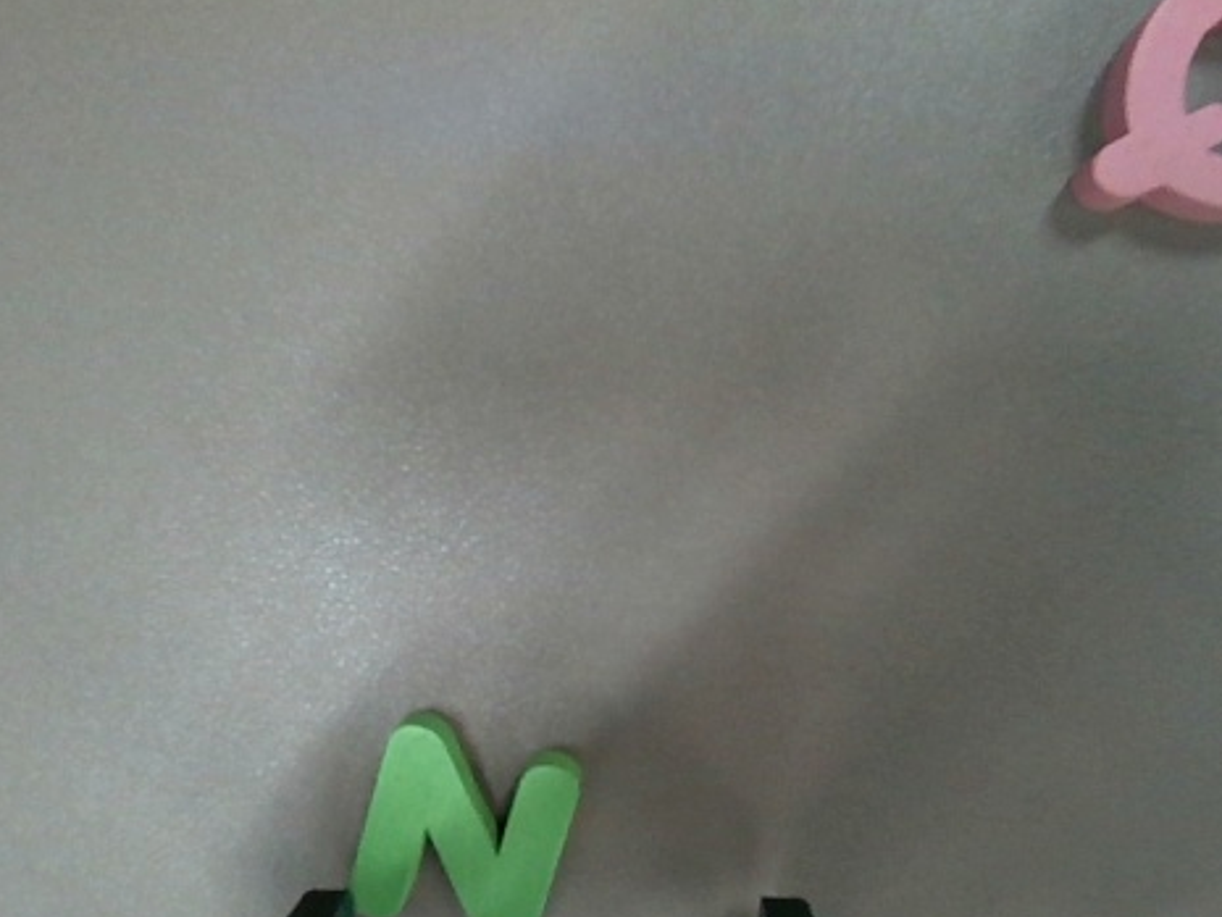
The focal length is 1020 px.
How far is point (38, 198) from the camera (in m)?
0.15
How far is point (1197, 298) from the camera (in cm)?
14.4
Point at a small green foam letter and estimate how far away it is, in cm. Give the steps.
Location: (427, 800)
Edge pixels: (370, 805), (556, 864)
Apparent size = √((556 − 370)² + (864 − 805)²) = 195 px
Real size ≈ 2.9 cm
Distance = focal length × real size ÷ apparent size = 1020 × 2.9 ÷ 195 = 15.2 cm
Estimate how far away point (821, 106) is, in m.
0.14
